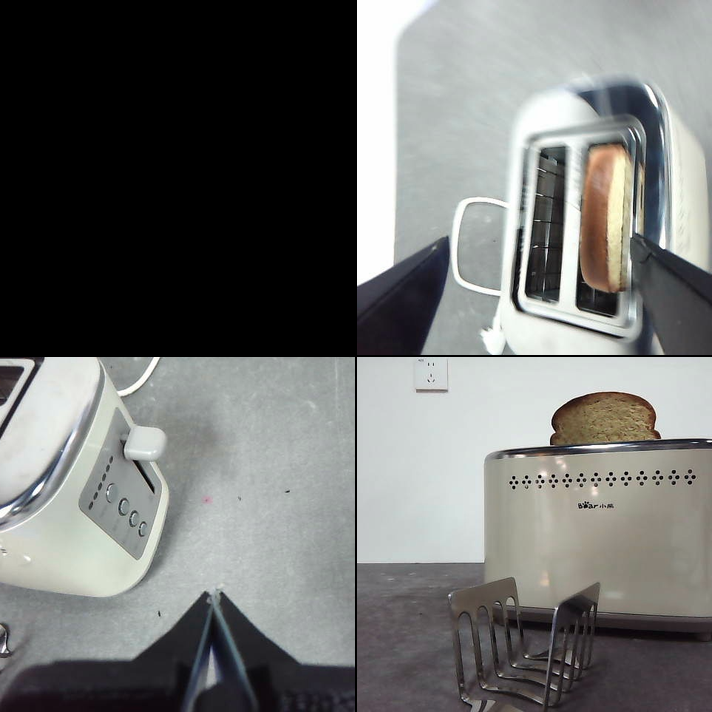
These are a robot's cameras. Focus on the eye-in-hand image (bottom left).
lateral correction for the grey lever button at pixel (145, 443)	Left
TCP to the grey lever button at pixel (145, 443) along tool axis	137 millimeters
